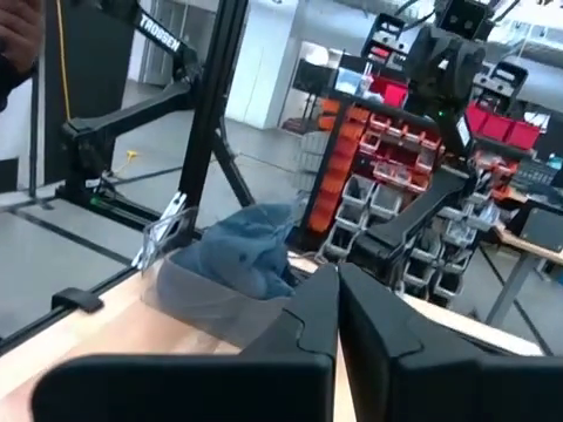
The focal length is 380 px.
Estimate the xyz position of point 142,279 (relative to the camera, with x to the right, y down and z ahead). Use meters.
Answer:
(-0.219, 0.109, 0.604)

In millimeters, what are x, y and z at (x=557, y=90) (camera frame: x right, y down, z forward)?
(3065, -1334, 4026)

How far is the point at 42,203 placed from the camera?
2599 mm

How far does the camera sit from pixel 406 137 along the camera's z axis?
84.54 inches

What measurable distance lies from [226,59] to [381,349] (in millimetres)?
628

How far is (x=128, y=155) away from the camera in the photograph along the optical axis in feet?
12.322

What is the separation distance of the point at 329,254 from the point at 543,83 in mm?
3596

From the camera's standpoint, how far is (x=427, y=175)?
2138 millimetres

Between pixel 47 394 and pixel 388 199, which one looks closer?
pixel 47 394

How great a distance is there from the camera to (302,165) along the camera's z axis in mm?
2888

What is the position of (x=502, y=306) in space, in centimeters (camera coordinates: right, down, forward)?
(140.4, 60.6, 231.3)

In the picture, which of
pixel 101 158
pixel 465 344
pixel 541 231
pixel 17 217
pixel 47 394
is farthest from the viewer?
pixel 17 217

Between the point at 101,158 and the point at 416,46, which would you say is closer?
the point at 416,46

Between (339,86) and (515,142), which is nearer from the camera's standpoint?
(515,142)

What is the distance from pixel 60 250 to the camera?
84.61 inches

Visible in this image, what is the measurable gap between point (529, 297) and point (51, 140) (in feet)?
13.290

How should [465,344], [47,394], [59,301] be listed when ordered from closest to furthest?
[47,394] → [465,344] → [59,301]

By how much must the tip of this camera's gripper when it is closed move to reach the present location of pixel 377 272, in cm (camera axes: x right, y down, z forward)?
(14.5, 8.3, 51.4)

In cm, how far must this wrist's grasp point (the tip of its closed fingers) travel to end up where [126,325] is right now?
46.9

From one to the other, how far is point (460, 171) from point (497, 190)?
1494 millimetres

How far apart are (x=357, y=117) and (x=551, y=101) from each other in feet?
9.923

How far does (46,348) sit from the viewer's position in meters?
0.434

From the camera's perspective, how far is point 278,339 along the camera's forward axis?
0.206 feet

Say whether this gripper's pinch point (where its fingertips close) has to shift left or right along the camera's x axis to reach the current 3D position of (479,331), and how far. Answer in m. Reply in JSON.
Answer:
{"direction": "right", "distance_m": 0.377}

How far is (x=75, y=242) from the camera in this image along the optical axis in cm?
226.8

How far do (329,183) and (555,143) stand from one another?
284.1cm

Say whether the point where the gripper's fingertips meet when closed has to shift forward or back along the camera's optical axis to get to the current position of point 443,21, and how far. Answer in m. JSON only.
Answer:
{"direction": "forward", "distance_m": 0.332}
